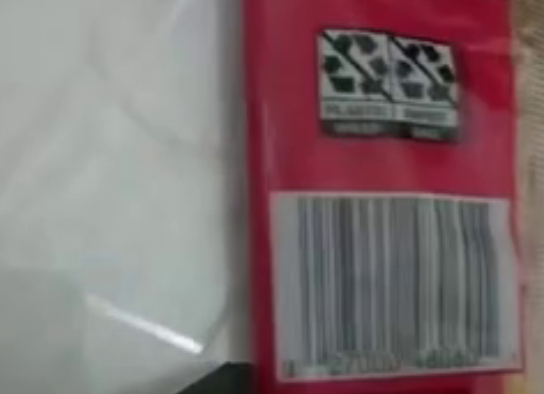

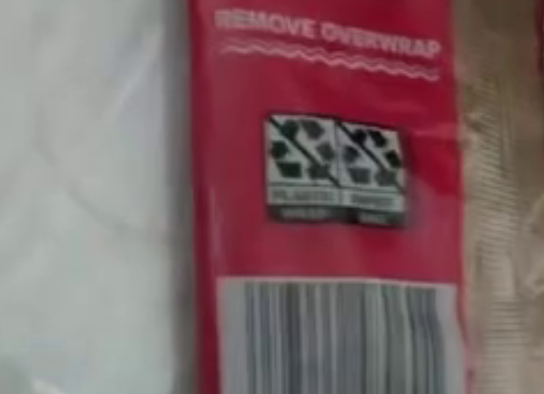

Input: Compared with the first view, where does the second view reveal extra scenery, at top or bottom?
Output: Top
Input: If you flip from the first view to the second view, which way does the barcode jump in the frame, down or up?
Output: Down
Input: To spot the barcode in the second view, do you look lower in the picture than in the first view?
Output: Yes
